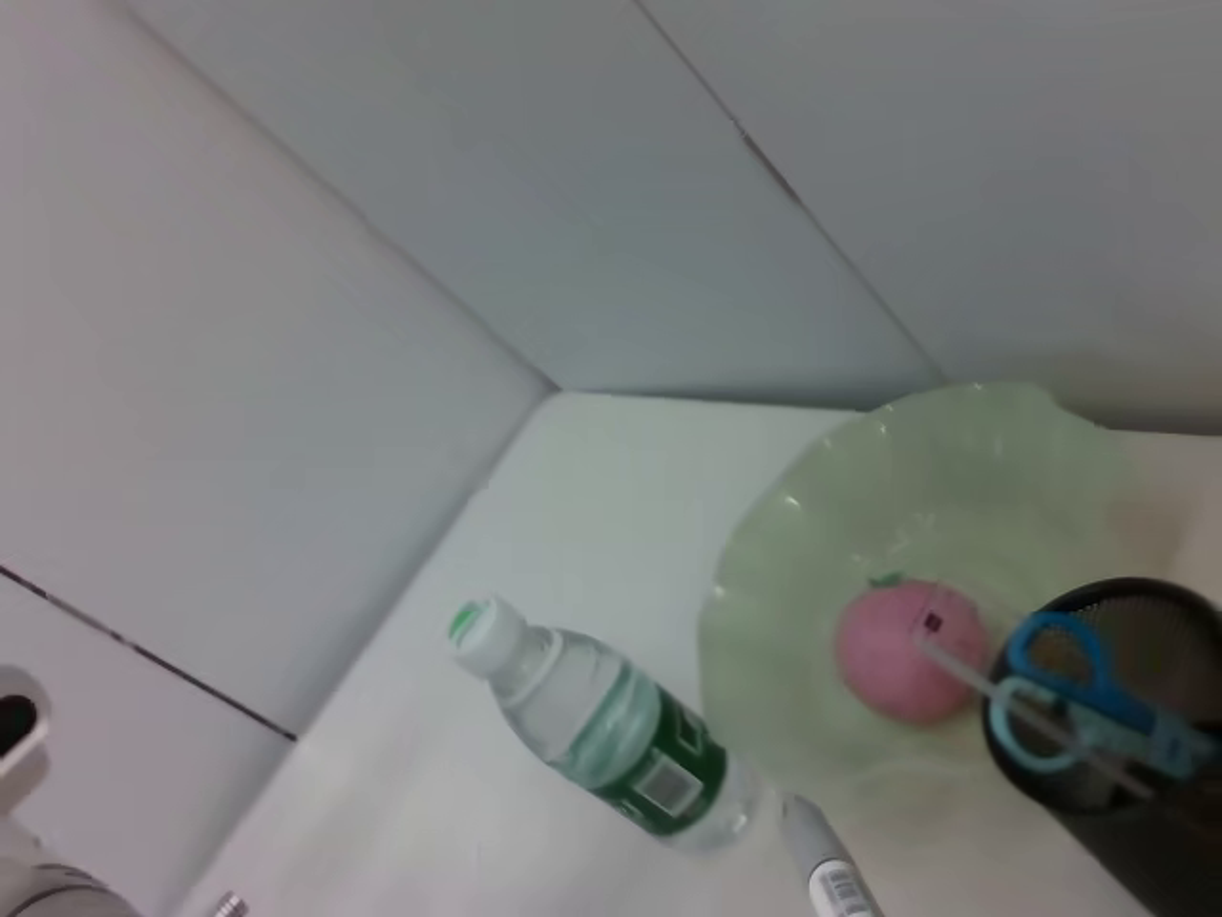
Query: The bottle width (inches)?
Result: roughly 2 inches
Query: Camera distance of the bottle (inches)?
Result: roughly 20 inches
